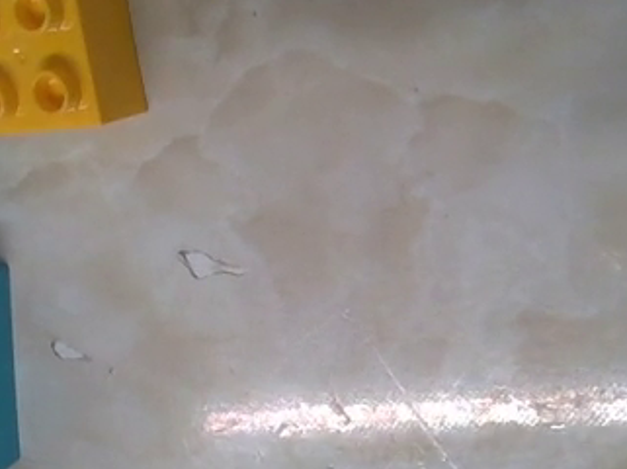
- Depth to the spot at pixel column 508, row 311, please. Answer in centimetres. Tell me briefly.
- Around 16.5 centimetres.
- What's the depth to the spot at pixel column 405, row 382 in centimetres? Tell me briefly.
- 17.8 centimetres.
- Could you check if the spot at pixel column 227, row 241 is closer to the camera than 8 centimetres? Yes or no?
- no
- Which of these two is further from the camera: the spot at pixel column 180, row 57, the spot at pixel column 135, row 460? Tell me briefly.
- The spot at pixel column 135, row 460, I'd say.
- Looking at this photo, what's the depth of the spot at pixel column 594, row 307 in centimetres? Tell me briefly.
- It's about 15.9 centimetres away.
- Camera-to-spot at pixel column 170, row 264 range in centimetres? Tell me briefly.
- The depth is 18.9 centimetres.
